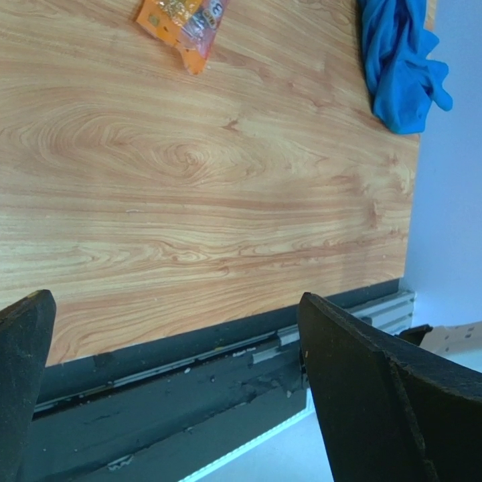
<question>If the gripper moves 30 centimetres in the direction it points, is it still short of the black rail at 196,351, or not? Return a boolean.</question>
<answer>False</answer>
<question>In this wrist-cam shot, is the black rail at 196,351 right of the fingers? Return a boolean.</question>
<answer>True</answer>
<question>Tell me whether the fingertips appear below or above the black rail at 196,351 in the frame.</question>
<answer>Above</answer>
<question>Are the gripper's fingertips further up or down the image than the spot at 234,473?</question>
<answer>Up</answer>
